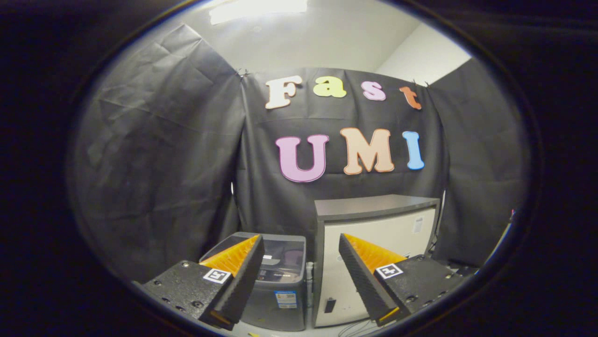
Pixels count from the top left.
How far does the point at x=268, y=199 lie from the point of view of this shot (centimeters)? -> 72.2 centimeters
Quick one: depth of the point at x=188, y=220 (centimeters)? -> 45.9 centimeters
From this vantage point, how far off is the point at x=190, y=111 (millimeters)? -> 483 millimeters
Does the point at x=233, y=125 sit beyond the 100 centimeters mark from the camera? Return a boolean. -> False
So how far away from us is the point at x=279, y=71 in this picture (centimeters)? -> 80.0 centimeters
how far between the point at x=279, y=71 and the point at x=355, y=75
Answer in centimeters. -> 54.2 centimeters
